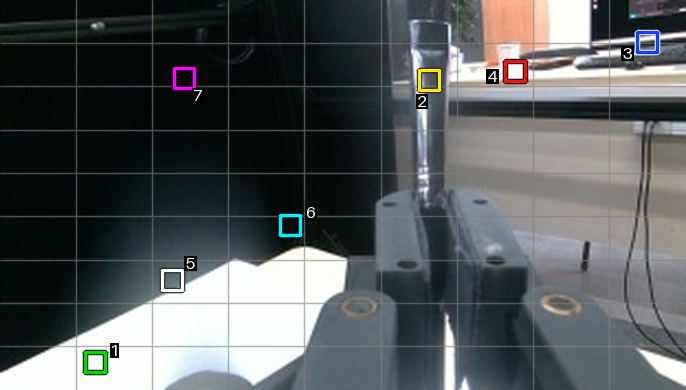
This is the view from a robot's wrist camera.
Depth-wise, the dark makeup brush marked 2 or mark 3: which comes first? dark makeup brush marked 2
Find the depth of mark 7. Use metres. 1.34
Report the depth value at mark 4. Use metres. 1.50
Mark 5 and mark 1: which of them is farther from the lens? mark 5
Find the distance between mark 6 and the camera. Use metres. 1.62
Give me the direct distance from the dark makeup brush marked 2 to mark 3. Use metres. 1.67
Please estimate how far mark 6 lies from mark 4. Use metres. 0.89
